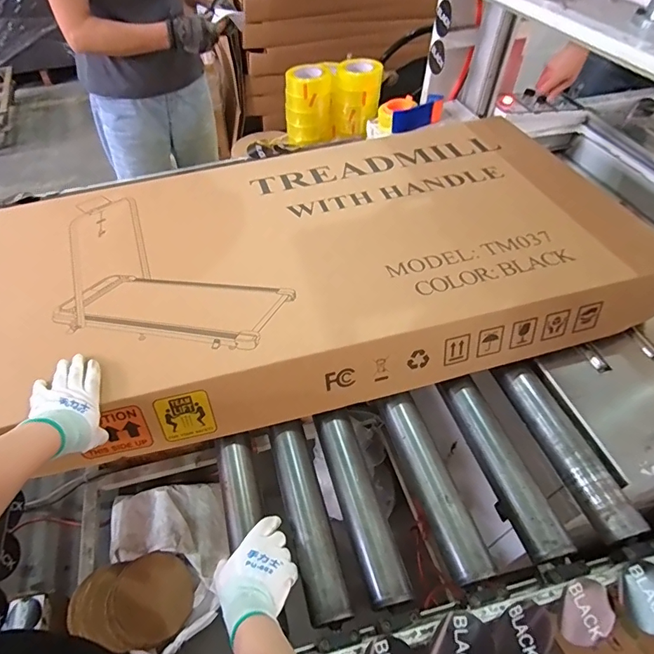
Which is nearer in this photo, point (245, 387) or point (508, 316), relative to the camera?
point (245, 387)

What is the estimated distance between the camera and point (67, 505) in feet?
4.115

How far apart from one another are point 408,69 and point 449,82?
0.263 meters

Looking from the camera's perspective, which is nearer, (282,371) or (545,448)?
(282,371)

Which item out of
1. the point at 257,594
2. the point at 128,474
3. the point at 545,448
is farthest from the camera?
the point at 128,474

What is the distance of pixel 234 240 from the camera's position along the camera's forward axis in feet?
2.644

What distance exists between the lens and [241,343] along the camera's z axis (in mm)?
636

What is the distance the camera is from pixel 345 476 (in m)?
0.635

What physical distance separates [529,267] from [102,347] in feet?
2.283

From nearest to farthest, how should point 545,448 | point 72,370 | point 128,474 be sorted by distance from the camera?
1. point 72,370
2. point 545,448
3. point 128,474

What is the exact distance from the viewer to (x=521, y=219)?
82.8cm

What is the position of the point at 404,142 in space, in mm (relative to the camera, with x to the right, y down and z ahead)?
(173, -428, 1041)

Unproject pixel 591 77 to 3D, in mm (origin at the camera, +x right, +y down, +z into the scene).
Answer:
(880, -842, 1589)

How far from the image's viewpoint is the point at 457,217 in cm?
83.7

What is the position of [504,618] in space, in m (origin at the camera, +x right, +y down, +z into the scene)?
(0.208, 0.348, 0.529)

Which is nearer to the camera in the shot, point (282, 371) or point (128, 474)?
point (282, 371)

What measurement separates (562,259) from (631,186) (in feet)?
2.310

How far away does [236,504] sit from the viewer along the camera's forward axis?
0.598 metres

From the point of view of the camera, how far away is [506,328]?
709 millimetres

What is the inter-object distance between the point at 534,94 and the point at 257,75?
1.574 m

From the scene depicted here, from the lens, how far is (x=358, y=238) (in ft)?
2.592

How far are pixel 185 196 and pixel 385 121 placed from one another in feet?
2.208

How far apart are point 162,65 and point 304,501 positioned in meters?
1.185
